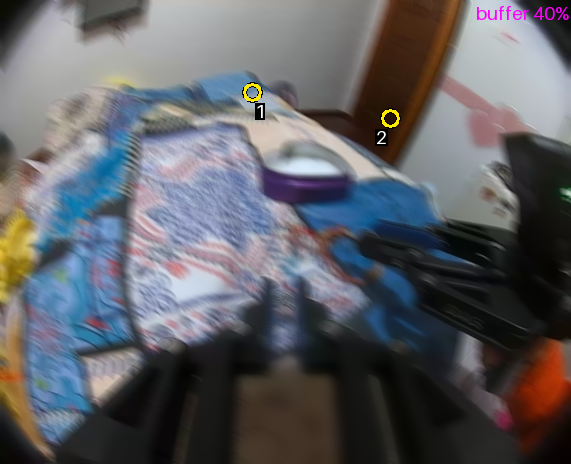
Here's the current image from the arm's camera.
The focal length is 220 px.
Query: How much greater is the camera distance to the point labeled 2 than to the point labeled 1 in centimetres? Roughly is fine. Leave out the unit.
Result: 96
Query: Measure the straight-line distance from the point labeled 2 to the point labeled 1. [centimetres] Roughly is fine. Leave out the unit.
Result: 149
